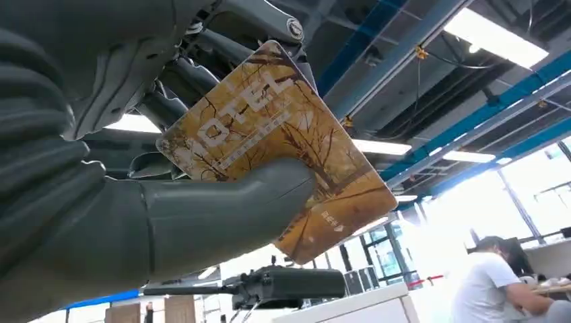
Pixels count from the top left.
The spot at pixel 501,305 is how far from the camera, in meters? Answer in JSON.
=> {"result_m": 1.49}
